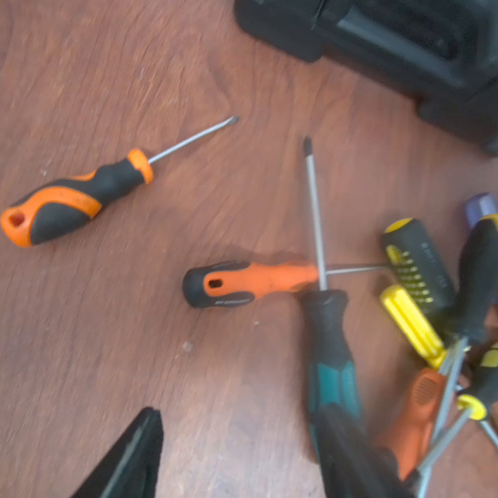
**Question:** The orange screwdriver at <227, 283> — how long is it? Use cm.
**Answer:** ~8.6 cm

**Question:** How far does the camera sit from the orange screwdriver at <227, 283>? Use cm.
**Answer:** ~16.0 cm

